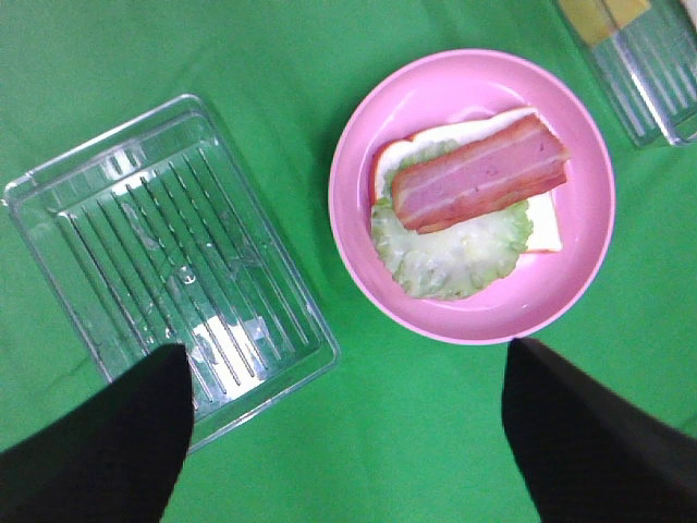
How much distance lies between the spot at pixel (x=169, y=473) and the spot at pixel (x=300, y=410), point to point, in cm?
29.4 cm
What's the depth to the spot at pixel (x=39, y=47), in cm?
37.5 cm
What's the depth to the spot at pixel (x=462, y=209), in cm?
37.7 cm
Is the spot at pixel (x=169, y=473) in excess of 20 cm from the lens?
No
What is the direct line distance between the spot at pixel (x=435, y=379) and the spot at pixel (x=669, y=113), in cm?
28.6 cm
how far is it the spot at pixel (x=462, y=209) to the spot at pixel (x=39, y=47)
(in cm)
31.4 cm
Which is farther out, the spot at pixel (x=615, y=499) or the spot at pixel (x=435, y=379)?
The spot at pixel (x=435, y=379)
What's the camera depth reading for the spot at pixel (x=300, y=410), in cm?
38.9 cm
